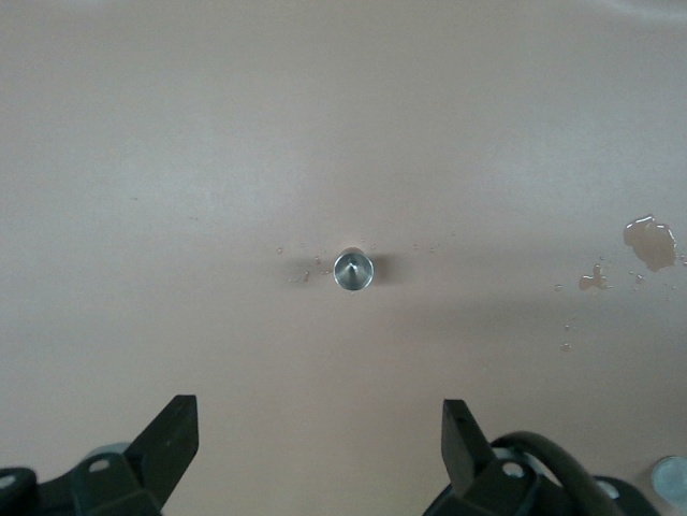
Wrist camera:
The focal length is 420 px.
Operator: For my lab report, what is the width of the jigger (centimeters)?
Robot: ~5.1 centimetres.
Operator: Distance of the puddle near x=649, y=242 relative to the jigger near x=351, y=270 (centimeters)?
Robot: ~45.8 centimetres.
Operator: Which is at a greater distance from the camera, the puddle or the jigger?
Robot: The puddle.
